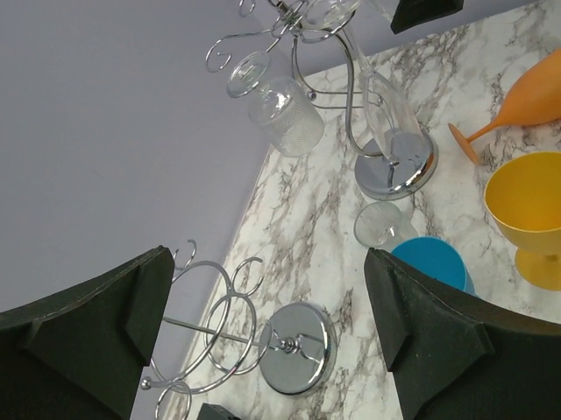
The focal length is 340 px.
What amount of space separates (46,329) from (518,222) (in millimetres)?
421

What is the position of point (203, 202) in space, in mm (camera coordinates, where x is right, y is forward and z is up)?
(-175, 756, 26)

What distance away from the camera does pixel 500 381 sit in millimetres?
61

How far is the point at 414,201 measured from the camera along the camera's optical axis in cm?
56.1

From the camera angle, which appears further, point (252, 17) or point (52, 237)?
point (252, 17)

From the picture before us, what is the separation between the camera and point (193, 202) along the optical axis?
73.6 centimetres

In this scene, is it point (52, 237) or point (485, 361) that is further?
point (52, 237)

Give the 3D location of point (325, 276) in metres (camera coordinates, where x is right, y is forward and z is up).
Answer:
(0.074, 0.600, -0.108)

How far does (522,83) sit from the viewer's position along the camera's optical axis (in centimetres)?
46.3

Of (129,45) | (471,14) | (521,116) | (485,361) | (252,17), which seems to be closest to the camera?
(485,361)

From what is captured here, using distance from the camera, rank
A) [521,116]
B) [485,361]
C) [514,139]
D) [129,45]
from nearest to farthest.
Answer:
[485,361], [521,116], [514,139], [129,45]

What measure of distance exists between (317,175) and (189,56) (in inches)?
14.62

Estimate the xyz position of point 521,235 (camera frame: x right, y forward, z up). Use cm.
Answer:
(21.4, 30.5, -1.9)

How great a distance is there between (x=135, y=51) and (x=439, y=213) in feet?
2.009

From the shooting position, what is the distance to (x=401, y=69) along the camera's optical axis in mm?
720

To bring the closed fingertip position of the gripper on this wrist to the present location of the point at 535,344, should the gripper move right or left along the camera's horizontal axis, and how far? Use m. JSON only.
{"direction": "right", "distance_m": 0.046}

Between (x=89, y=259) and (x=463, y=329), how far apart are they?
0.640m

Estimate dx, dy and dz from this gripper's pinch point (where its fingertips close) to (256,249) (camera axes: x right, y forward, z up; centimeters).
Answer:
(-5.1, 59.2, -5.8)

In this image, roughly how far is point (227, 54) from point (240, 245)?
1.418ft

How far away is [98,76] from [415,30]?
652 mm

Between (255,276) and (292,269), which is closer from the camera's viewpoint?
(292,269)

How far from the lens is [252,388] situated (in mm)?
585

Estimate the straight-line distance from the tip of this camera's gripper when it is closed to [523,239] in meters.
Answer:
0.276

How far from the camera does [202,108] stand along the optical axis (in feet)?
2.462

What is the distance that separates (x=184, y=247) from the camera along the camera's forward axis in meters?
0.723

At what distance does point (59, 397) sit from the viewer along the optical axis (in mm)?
77

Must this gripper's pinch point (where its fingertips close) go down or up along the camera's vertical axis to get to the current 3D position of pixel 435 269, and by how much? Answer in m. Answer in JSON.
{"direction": "down", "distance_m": 0.039}
